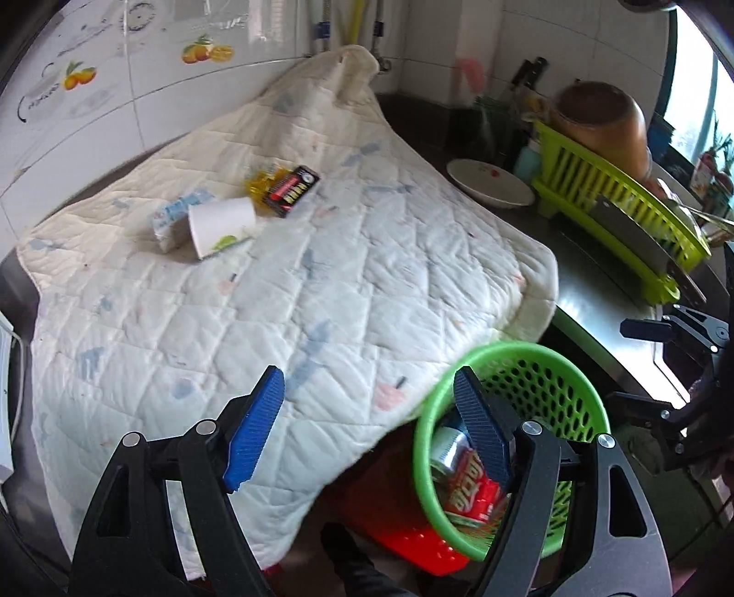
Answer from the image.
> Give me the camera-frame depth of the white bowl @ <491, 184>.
52.5 cm
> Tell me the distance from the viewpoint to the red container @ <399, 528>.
35.6 cm
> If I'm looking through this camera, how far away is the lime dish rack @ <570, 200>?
41.0 cm
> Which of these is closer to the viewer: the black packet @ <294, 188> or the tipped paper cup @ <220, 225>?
the tipped paper cup
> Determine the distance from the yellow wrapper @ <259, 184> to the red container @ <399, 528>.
59.2 cm
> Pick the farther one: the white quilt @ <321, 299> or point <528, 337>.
point <528, 337>
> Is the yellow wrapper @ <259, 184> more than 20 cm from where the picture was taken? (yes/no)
yes
